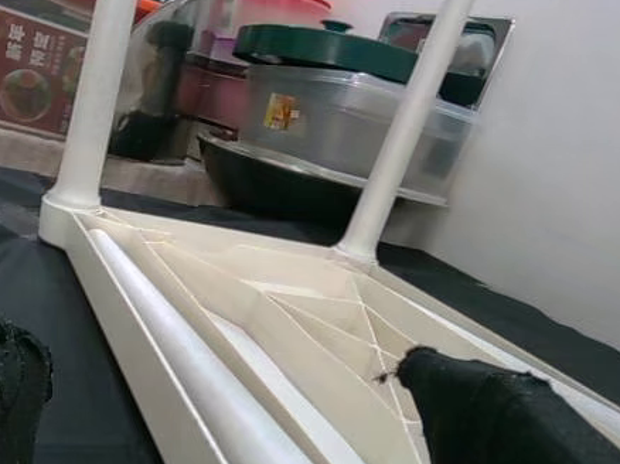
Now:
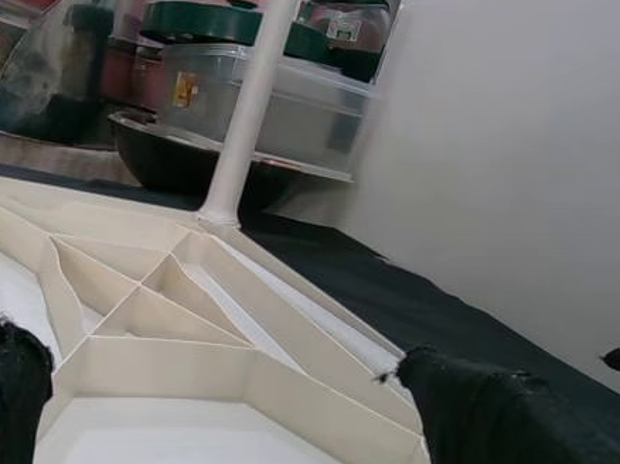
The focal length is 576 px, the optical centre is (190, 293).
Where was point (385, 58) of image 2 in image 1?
[489, 84]
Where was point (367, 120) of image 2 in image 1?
[466, 145]
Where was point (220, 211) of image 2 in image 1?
[362, 248]
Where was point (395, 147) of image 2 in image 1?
[494, 173]
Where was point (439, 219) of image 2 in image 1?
[548, 248]
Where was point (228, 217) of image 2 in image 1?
[370, 254]
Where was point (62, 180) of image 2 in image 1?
[177, 207]
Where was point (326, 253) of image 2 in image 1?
[441, 283]
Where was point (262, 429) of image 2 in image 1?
out of view
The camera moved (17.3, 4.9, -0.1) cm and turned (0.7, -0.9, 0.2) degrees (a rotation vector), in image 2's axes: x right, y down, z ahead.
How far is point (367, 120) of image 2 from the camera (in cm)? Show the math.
Match in image 1: (466, 145)
Lens distortion: small
Corrected for the turn = (466, 145) rotated by (-0.7, 0.9, -0.2) degrees = (476, 150)
Disparity in x = 476 − 367 = 109 px
Pixels from centre = 476 − 190 = 286 px
Depth = (focal length × move right − pixels from centre × move ahead) / disparity = (576 × 17.3 − 286 × (-0.1)) / 109 = (9964.8 − (-28.6)) / 109 = 9993.4 / 109 = 91.7 cm
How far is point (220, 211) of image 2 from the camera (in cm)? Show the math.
Match in image 1: (362, 248)
Lens distortion: small
Corrected for the turn = (362, 248) rotated by (-0.7, 0.9, -0.2) degrees = (372, 254)
Disparity in x = 372 − 220 = 152 px
Pixels from centre = 372 − 190 = 182 px
Depth = (focal length × move right − pixels from centre × move ahead) / disparity = (576 × 17.3 − 182 × (-0.1)) / 152 = (9964.8 − (-18.2)) / 152 = 9983 / 152 = 65.7 cm
